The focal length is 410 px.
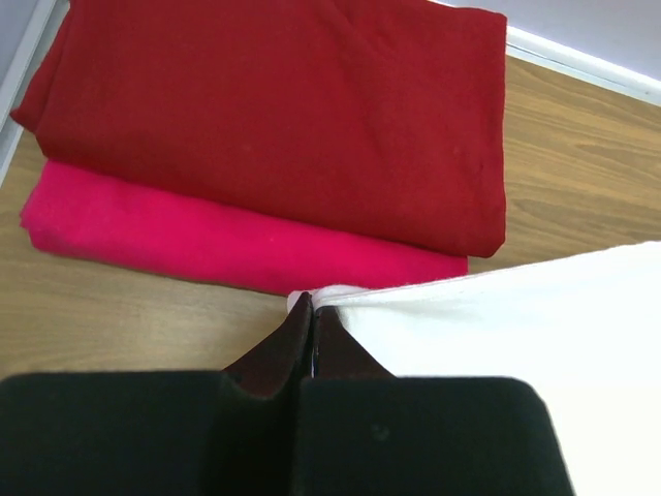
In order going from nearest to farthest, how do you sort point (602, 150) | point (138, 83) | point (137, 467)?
point (137, 467)
point (138, 83)
point (602, 150)

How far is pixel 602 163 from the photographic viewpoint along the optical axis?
14.09 inches

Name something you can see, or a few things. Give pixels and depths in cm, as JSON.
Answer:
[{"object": "folded dark red t-shirt", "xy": [280, 114], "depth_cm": 23.4}]

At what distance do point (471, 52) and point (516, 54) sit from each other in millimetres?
122

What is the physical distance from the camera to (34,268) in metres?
0.238

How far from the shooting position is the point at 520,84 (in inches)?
14.01

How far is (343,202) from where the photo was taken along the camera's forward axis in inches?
9.42

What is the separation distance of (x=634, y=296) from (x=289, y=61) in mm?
225

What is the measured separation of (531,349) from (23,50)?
37.3cm

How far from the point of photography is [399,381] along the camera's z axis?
3.4cm

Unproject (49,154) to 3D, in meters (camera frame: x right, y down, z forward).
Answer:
(-0.152, -0.053, 0.213)

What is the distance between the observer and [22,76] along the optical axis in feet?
0.899

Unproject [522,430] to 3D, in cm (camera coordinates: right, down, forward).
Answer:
(1.5, 1.4, 3.1)

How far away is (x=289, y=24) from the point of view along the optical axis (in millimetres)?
248

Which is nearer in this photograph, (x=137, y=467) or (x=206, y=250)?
(x=137, y=467)

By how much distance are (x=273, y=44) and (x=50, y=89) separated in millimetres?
122

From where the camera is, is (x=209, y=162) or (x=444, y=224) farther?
(x=444, y=224)

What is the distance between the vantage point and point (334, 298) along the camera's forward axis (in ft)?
0.454
